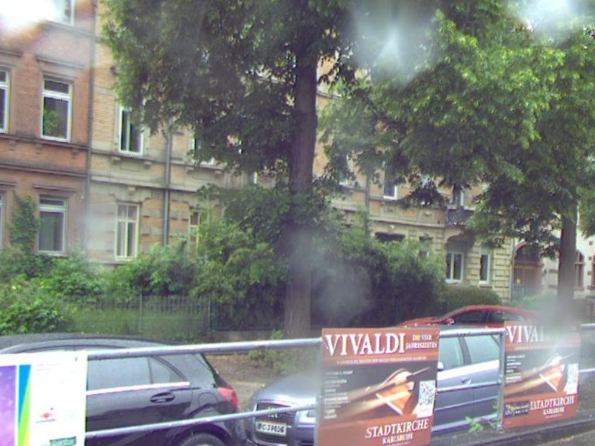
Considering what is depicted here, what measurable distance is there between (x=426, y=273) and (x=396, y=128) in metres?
6.33

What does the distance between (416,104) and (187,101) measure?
6.04 metres

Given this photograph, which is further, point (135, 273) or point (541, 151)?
point (135, 273)

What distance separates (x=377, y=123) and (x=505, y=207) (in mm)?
6136

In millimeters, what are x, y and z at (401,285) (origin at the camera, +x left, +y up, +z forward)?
(-3440, -2014, 27493)

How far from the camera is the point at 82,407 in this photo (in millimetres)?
6116

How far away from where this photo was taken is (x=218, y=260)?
2368 cm

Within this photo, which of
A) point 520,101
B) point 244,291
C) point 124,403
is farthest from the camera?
point 244,291

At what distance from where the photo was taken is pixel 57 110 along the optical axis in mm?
27832

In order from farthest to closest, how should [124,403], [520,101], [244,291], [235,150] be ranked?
[244,291]
[235,150]
[520,101]
[124,403]

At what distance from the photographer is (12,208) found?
25916 mm

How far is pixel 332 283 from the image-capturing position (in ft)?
81.9

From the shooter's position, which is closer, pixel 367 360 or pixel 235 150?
pixel 367 360

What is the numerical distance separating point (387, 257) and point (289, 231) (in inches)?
469

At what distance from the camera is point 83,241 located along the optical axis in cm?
2749

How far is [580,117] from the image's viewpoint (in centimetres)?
1374

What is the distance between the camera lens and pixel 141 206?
2913 cm

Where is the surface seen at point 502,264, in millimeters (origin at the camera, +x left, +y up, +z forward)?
(-10831, -2096, 43759)

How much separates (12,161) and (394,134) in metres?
11.8

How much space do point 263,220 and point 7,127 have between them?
13.3 m

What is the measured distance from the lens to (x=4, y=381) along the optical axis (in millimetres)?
3886

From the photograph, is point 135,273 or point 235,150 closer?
point 235,150

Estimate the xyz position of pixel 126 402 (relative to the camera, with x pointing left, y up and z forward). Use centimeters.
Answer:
(131, -133, 633)
